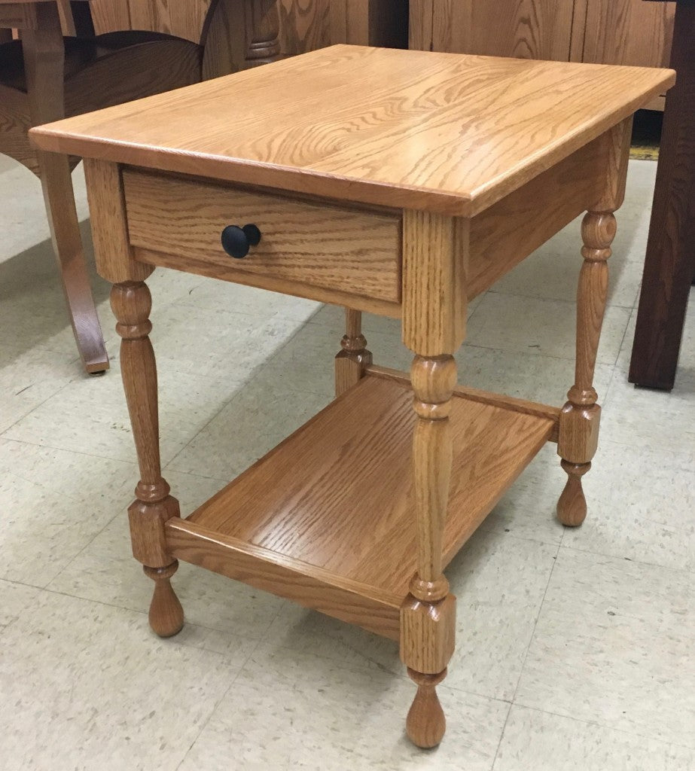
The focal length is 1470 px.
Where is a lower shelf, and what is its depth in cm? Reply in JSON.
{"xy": [355, 502], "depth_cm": 184.2}
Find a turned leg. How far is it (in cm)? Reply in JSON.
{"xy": [428, 577], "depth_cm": 157.4}
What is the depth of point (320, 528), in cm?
178.1
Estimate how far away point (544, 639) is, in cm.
180.3
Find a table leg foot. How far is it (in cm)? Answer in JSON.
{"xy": [425, 711], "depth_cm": 162.9}
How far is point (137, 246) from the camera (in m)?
1.601
